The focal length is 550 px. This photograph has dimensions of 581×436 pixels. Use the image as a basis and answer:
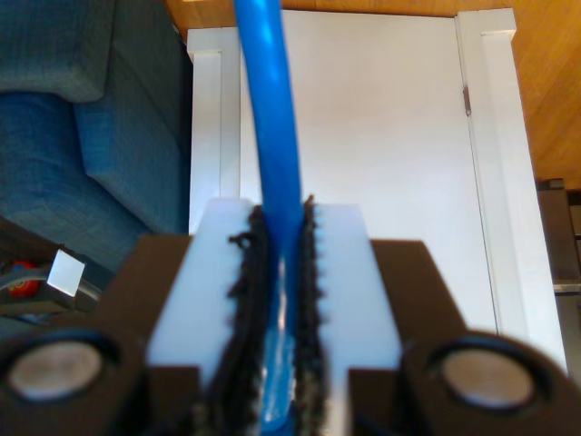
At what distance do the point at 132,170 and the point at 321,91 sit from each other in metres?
0.827

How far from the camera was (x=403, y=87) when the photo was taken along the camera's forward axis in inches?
79.77

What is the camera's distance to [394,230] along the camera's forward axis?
182.1 centimetres

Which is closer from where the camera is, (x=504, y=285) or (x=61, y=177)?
(x=61, y=177)

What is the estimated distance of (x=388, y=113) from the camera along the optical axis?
1981 mm

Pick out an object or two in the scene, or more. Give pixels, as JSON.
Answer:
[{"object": "cable", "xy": [273, 136]}]

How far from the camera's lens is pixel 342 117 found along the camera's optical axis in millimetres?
1967

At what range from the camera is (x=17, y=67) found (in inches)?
49.04

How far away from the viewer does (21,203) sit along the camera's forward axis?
1.195 meters

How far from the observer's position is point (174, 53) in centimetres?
200.5

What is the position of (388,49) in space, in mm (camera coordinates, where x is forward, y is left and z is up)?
(2082, -344, 624)

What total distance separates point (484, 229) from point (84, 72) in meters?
1.306

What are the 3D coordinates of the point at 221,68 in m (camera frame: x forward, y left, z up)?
(2.113, 0.290, 0.561)

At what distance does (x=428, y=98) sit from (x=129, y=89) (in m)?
1.065

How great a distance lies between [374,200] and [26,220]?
1058mm

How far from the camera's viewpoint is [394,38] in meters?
2.100

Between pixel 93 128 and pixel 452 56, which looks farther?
pixel 452 56
